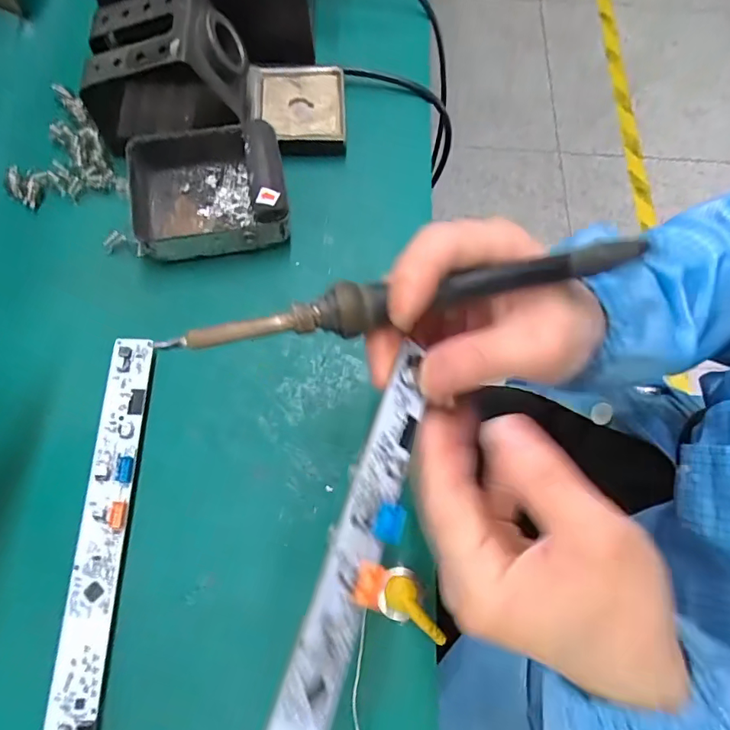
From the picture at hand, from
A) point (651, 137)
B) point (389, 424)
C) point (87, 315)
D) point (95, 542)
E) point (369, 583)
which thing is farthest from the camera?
point (651, 137)

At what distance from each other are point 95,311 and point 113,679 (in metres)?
0.206

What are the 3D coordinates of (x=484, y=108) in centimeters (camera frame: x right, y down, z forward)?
(28.9, -62.0, 119.8)

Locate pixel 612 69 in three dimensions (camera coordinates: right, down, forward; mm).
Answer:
(686, -821, 1375)

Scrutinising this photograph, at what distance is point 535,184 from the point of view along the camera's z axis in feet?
4.228

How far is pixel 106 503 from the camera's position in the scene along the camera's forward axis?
25.4 centimetres

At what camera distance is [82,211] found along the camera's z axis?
325 mm

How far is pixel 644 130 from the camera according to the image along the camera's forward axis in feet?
4.178

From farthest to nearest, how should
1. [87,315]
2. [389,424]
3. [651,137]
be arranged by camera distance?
1. [651,137]
2. [87,315]
3. [389,424]

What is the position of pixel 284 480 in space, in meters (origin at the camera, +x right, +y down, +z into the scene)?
(-0.045, 0.064, 0.275)

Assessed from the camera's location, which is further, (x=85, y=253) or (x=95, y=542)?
(x=85, y=253)

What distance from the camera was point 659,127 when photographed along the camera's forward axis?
4.192 feet

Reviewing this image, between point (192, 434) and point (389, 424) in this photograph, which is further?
point (192, 434)

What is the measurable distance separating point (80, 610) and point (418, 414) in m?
0.187

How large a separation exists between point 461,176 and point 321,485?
3.840 ft

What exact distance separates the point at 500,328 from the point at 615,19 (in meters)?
1.580

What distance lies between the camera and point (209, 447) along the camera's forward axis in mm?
276

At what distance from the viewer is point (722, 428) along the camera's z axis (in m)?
0.265

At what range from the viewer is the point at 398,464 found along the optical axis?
19.2 cm

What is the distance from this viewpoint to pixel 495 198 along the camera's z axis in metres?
1.276

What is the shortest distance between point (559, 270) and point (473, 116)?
46.36 inches

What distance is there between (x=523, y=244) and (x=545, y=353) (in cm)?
4.7

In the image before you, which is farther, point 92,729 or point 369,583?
point 92,729
